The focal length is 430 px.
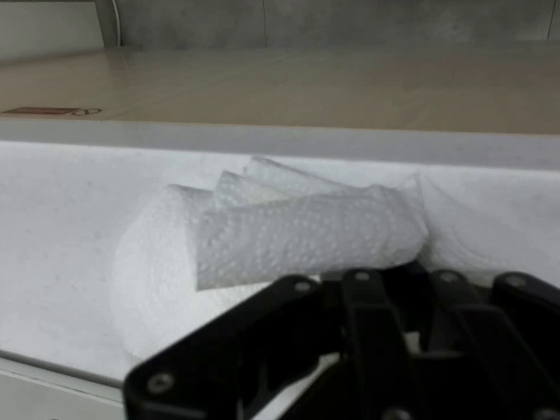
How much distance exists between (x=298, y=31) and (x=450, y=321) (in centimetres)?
93.9

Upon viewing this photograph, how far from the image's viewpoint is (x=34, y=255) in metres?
0.26

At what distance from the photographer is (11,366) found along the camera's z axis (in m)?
0.29

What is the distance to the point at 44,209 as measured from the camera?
235 mm

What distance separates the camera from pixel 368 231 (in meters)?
0.14

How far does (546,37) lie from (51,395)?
93.6 centimetres

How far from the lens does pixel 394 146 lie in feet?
0.55

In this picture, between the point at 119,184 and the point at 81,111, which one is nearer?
the point at 119,184

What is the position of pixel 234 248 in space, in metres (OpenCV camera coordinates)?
(-0.015, 0.013, 0.144)

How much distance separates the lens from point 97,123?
0.798ft

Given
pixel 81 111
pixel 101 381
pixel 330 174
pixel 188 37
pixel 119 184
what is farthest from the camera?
pixel 188 37

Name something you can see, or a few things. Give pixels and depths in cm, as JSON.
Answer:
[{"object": "counter", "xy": [35, 221], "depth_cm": 24.2}, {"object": "tissue", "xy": [304, 235], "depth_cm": 14.3}]

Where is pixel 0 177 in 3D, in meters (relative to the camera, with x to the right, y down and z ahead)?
(-0.151, -0.018, 0.237)

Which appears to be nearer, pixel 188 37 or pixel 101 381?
pixel 101 381

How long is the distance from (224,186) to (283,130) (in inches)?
2.18

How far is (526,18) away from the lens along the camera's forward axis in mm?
790

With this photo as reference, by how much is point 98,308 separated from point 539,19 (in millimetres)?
894

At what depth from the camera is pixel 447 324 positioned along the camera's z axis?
0.340 feet
